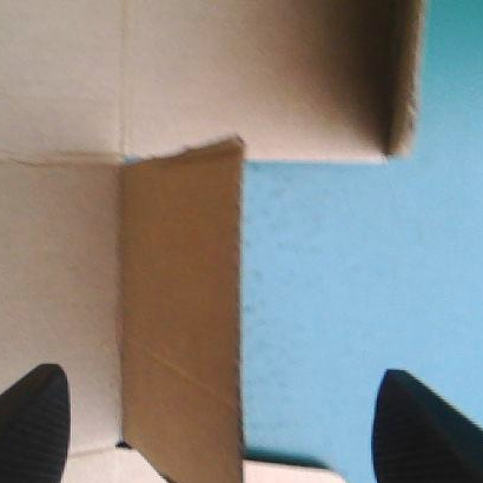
[request] Along the approach direction, how far is the box located at (7, 247) past the fingertips (cm)?
[reply] 6.7 cm
[request] Can you confirm the box located at (7, 247) lies to the right of the end effector?
[reply] No
[request] Where is the box located at (7, 247) vertically relative to where my hand is pointing, in the wrist camera image (cm)?
[reply] 1.2 cm up
